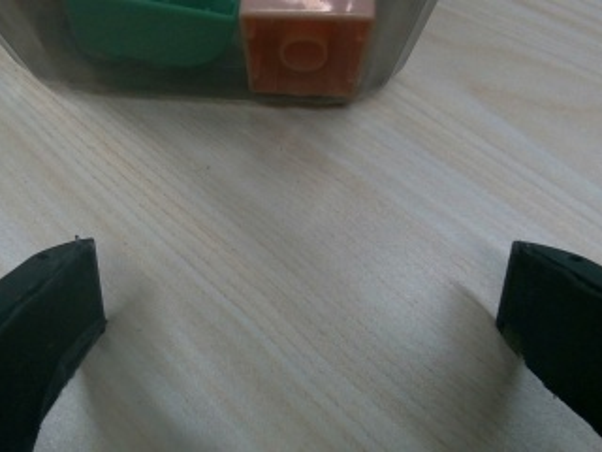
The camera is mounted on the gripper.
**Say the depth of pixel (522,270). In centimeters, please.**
I'd estimate 8.3 cm.

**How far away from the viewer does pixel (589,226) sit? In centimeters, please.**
11.7 cm from the camera.

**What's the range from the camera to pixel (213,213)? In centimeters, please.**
Estimated at 11.0 cm.

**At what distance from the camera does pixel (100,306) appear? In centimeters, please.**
Depth: 8.6 cm.

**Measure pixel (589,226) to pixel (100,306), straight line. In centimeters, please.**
Close to 12.7 cm.

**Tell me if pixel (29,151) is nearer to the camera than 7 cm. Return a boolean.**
False

